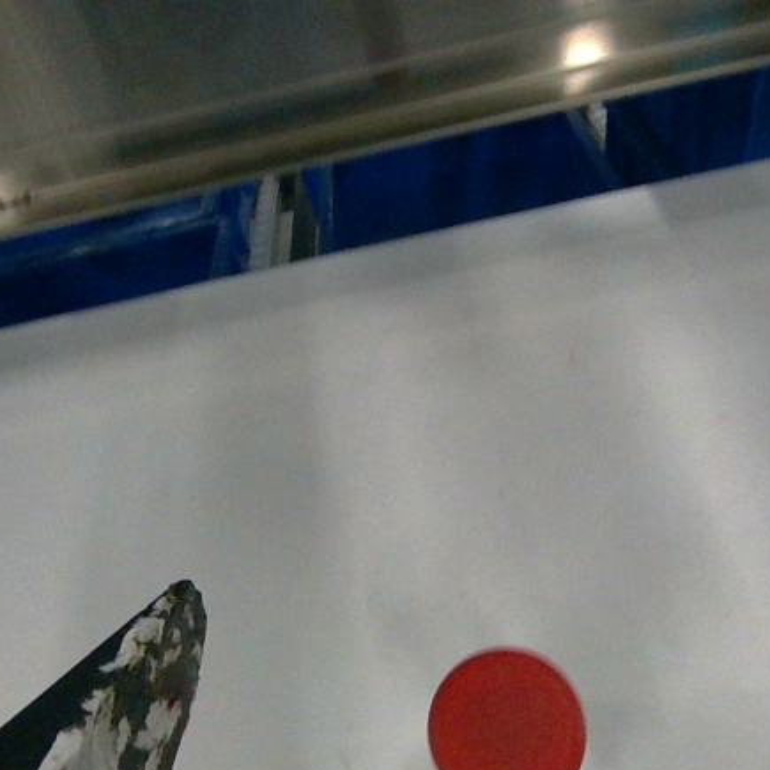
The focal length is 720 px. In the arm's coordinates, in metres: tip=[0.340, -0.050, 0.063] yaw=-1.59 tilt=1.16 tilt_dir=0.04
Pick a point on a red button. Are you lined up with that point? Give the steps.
Red button: pixel (507, 730)
Spot straight below the gripper: (536, 741)
Offset right in the image ≈ -0.007 m
Offset up in the image ≈ 0.003 m
Image right, in the arm's axes = (cos(yaw), sin(yaw)) = (cos(-1.59), sin(-1.59)) = (-0.019, -1.000)
Image up, in the arm's axes = (-sin(yaw), cos(yaw)) = (1.000, -0.019)
Move = offset right · image right + offset up · image up = -0.007 · (-0.019, -1.000) + 0.003 · (1.000, -0.019) = (0.003, 0.007) m
New position = tip + move = (0.340, -0.050) + (0.003, 0.007) = (0.343, -0.043) m
Length of the move = √(0.003² + 0.007²) = 0.008 m
Lined up (within 0.02 m)? 0.008 < 0.02, so yes
